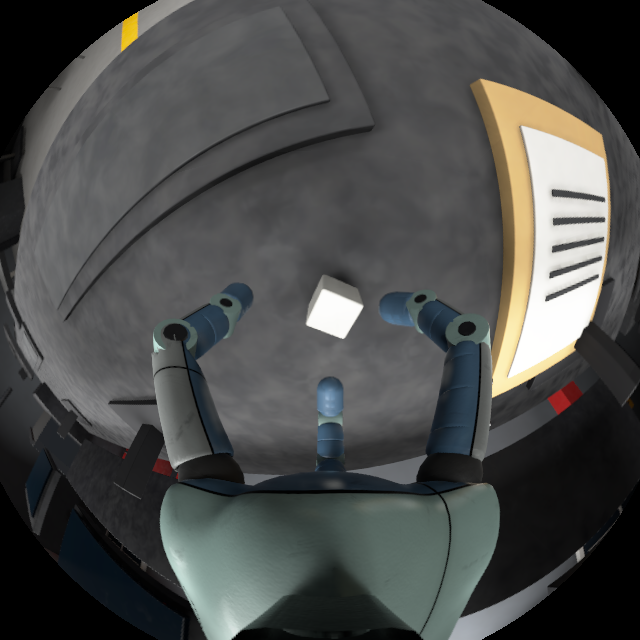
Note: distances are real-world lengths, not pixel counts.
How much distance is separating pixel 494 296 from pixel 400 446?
316 mm

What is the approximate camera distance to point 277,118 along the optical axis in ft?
0.330

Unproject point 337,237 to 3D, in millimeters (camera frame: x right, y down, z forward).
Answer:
(14, -66, 164)

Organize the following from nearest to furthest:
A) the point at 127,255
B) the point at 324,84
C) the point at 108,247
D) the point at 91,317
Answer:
the point at 324,84
the point at 108,247
the point at 127,255
the point at 91,317

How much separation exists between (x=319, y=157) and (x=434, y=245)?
120 millimetres

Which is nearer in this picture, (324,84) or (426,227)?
(324,84)

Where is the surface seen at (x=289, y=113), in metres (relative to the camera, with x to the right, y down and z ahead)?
(-0.021, -0.142, 0.099)

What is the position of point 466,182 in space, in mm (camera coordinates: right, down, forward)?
(127, -119, 129)

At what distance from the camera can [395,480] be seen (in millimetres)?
1394

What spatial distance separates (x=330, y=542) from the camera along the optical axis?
0.015 meters

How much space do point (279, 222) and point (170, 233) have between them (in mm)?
109

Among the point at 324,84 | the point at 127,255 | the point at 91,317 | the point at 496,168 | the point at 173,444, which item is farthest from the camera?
the point at 91,317

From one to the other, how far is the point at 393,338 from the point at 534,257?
0.593ft

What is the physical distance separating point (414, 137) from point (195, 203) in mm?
190

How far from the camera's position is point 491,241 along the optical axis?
0.154 metres

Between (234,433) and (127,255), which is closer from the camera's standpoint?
(127,255)

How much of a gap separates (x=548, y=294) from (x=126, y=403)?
0.733 m

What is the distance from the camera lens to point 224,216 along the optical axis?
0.506 feet

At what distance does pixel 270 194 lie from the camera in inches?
5.76

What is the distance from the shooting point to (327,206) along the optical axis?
15.1 cm

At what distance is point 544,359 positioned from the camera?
0.210m

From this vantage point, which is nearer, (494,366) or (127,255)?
(127,255)

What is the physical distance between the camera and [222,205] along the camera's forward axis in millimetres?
149
